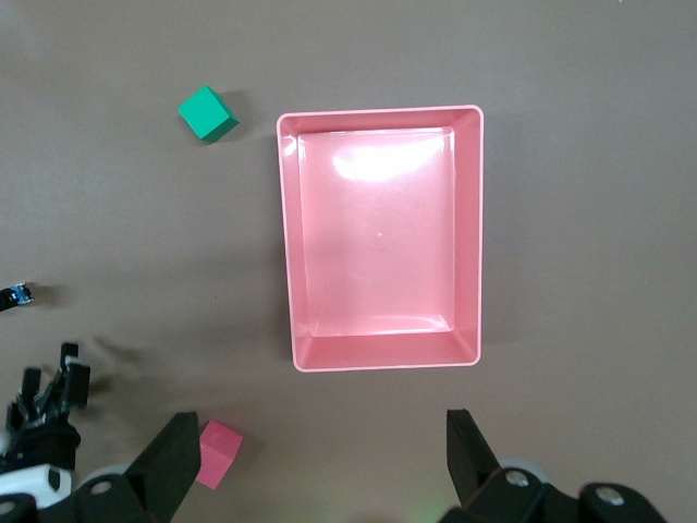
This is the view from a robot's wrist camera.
(1) Depth reading at the pink bin at (380,234), in cm? Roughly is fine.
Solution: 61 cm
(2) Between pixel (521,438) and pixel (636,41), which is at greater depth?
Solution: pixel (521,438)
(3) Estimate how far from the lens pixel (57,461) is. Give it in cm. Roughly is fine.
Solution: 49 cm
(4) How far from pixel (521,438) is the pink bin at (380,234), in cm? Roughly is fine.
Solution: 40 cm
(5) is pixel (528,25) further away than 40 cm from cam
Solution: yes
(6) How long would a straight line from pixel (513,294) to pixel (326,181) be, in cm? Roughly is fine.
Solution: 32 cm
(7) Tell me the distance between the camera and pixel (466,314). Give it in cm. Roughly is fine.
Solution: 58 cm
(8) From pixel (636,41), how far is pixel (466,314), in cm? Roughly is fine.
Solution: 43 cm
